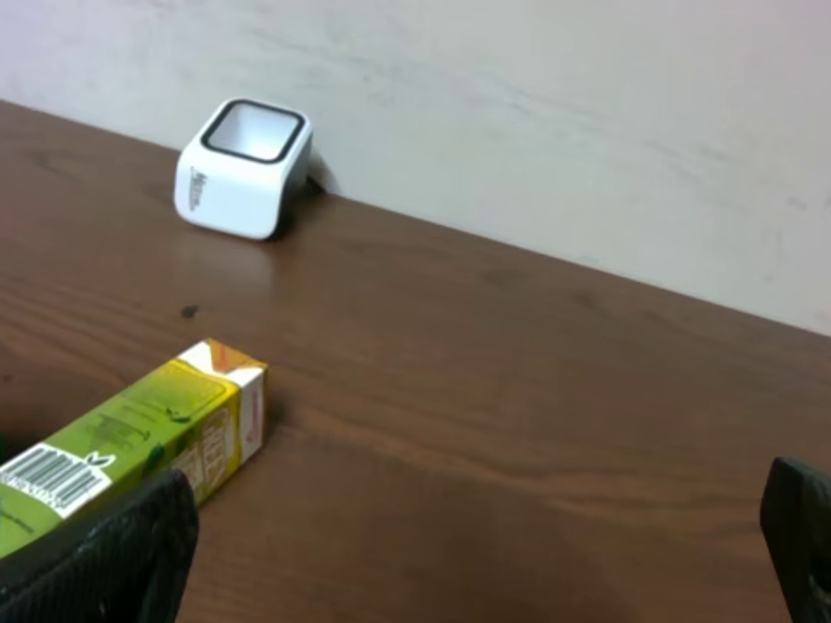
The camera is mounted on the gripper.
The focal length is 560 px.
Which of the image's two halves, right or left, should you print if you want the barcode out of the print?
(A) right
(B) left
A
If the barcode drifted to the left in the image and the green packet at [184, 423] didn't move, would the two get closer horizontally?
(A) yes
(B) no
B
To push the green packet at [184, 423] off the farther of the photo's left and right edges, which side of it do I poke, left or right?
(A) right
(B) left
B
